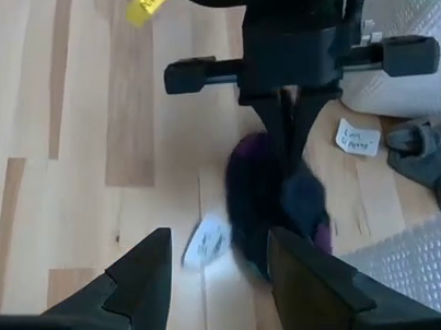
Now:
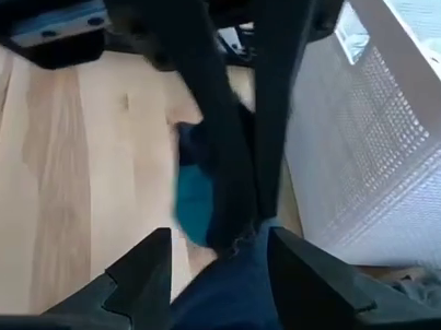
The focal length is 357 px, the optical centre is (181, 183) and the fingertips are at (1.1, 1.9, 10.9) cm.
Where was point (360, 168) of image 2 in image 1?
[397, 5]
